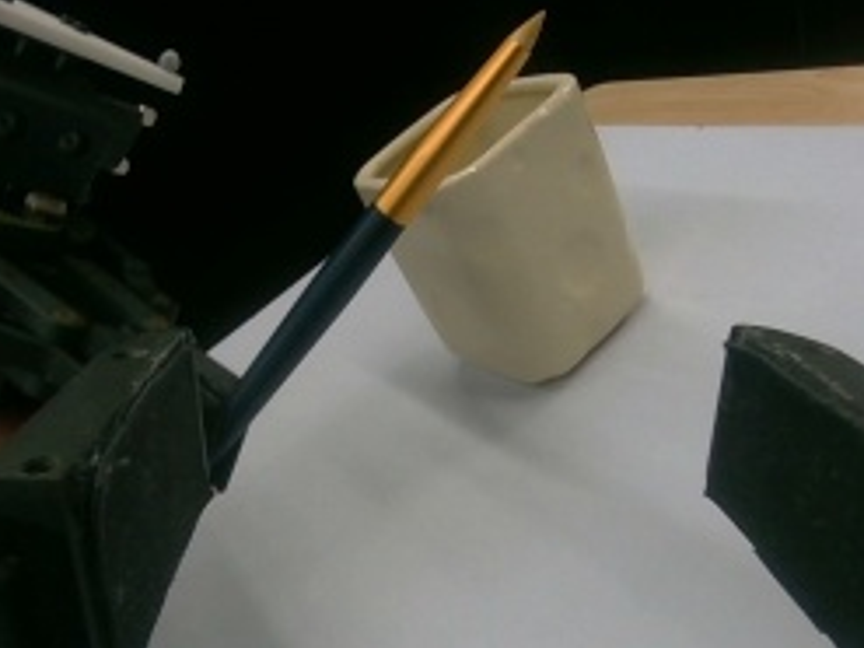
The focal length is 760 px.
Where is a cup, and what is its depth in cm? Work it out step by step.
Position in the image: (515, 257)
Opposite edges: (403, 272), (615, 201)
Size in pixels = sqrt((615 - 403)^2 + (272 - 201)^2) = 224 px
Actual size ≈ 9.3 cm
Depth = focal length * actual size / size in pixels = 760 * 9.3 / 224 = 31.6 cm
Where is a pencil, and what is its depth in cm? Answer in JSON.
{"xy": [348, 267], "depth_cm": 14.8}
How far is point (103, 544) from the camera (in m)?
0.074
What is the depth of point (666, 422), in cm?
29.0
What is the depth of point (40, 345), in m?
0.170
